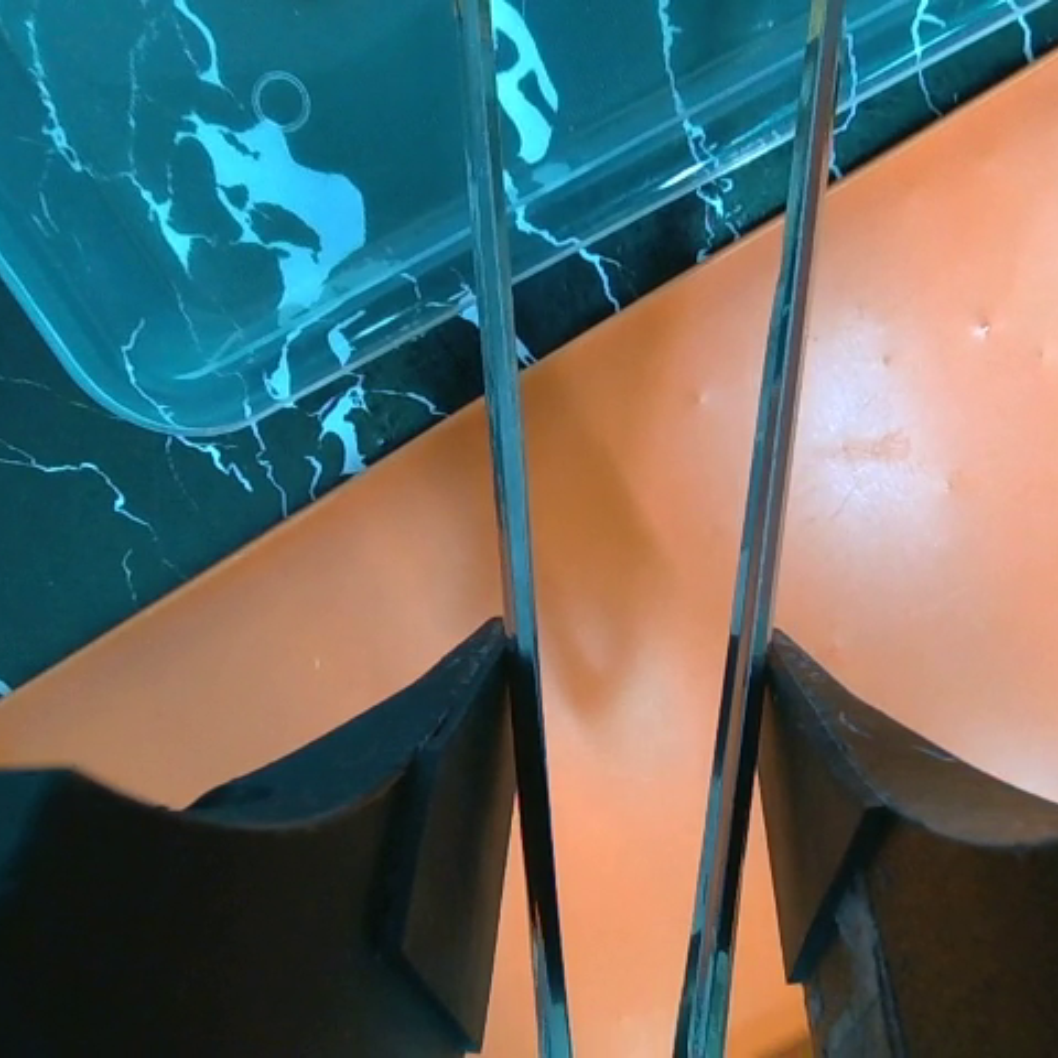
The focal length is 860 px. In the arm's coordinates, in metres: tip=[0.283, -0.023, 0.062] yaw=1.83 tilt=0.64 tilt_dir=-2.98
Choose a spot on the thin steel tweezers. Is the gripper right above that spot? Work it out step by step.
Thin steel tweezers: at (483, 120)
Going straight down, the gripper lands at: (631, 571)
Offset right in the picture ≈ -0.031 m
Offset up in the picture ≈ 0.094 m
Picture right, in the arm's axes = (cos(yaw), sin(yaw)) = (cos(1.83), sin(1.83)) = (-0.256, 0.967)
Picture up, in the arm's axes = (-sin(yaw), cos(yaw)) = (-0.967, -0.256)
Move = offset right * picture right + offset up * picture up = -0.031 * (-0.256, 0.967) + 0.094 * (-0.967, -0.256) = (-0.083, -0.054) m
Target = tip + move = (0.283, -0.023) + (-0.083, -0.054) = (0.200, -0.077) m
Length of the move = sqrt((-0.083)^2 + (-0.054)^2) = 0.099 m
Lined up (within 0.02 m)? 0.099 >= 0.02, so no
